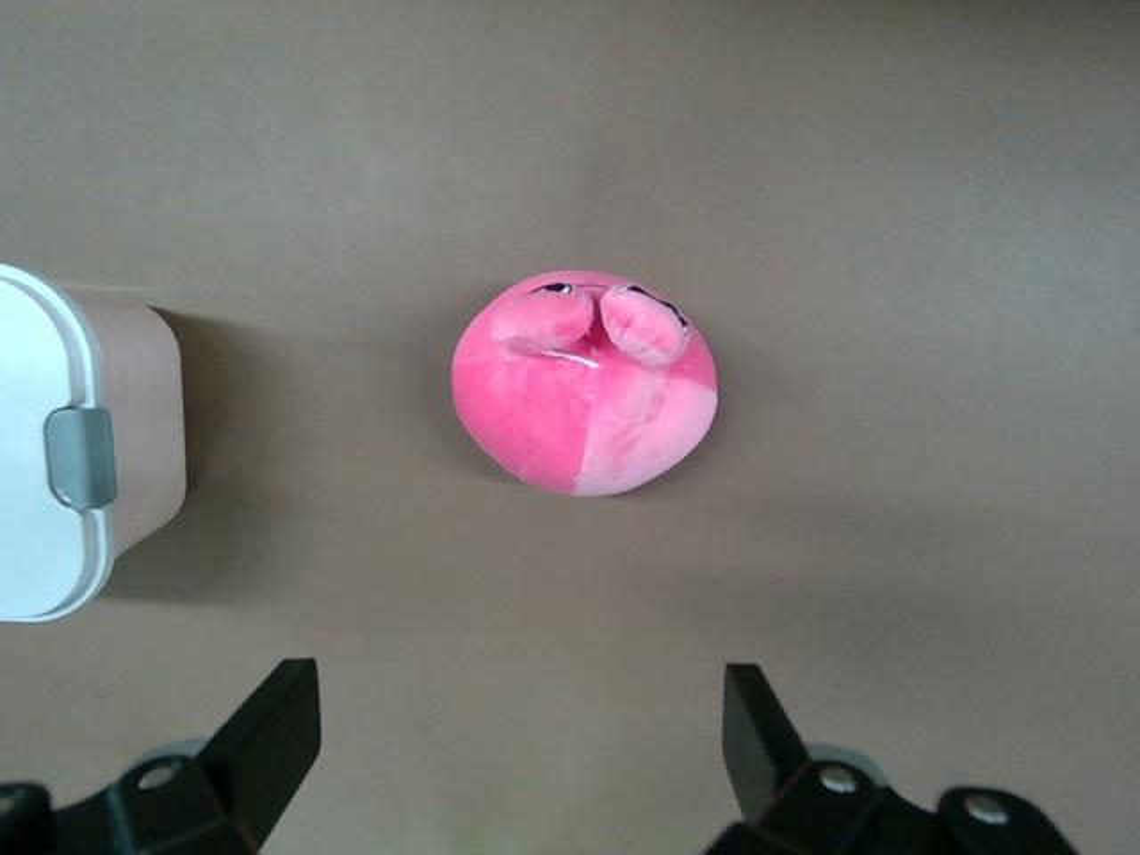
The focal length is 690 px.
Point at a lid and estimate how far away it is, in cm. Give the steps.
Location: (57, 444)
Edge pixels: (57, 289), (57, 615)
Apparent span = 615 - 289 = 326 px
Actual span ≈ 21.5 cm
Depth = focal length * actual span / apparent span = 690 * 21.5 / 326 = 45.5 cm
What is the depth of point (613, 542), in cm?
59.5
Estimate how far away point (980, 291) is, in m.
0.546
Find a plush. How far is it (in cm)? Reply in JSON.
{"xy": [583, 382], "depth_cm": 42.9}
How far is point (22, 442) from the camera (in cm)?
43.2
